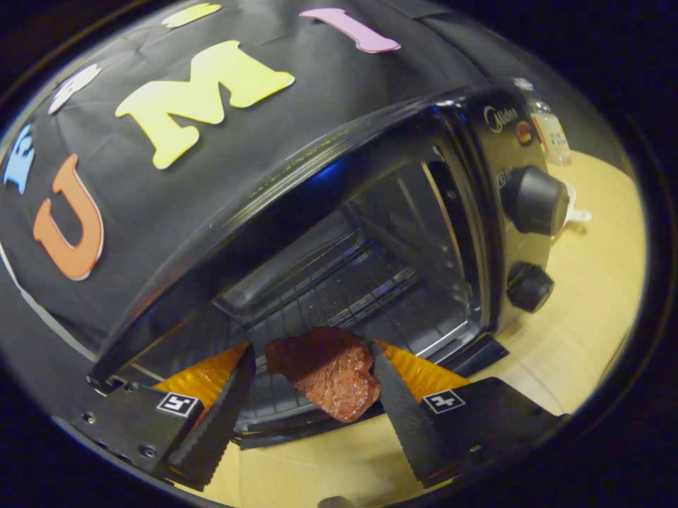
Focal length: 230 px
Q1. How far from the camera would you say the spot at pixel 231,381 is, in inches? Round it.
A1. 3 in

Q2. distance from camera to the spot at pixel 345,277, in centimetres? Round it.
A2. 26 cm

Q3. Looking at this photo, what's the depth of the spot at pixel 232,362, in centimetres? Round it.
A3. 11 cm

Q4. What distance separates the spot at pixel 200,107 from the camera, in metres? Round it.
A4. 0.31 m

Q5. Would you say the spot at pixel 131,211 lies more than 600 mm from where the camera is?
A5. no

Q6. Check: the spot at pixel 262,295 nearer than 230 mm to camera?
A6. no

